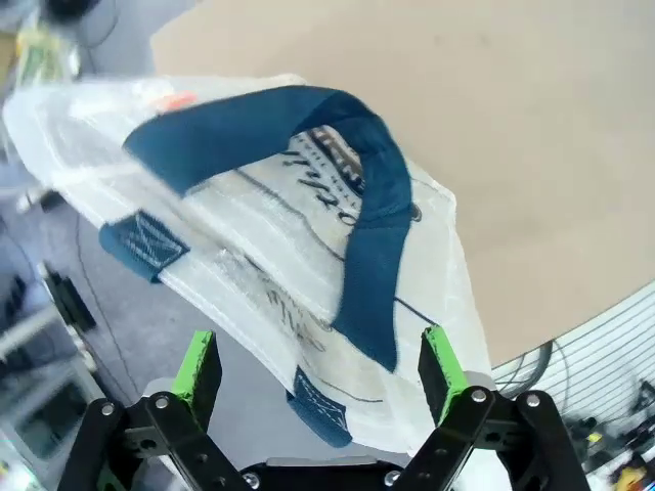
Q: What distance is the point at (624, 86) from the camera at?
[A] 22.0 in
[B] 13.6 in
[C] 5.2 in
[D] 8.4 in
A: [B]
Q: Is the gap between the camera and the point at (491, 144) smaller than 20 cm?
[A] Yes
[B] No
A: [B]
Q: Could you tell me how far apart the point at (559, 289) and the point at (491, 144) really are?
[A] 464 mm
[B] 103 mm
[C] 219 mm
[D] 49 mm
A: [C]
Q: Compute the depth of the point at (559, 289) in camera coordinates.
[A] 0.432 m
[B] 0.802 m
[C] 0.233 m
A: [A]
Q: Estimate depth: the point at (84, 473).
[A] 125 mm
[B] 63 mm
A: [B]
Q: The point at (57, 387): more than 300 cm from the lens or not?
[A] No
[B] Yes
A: [A]
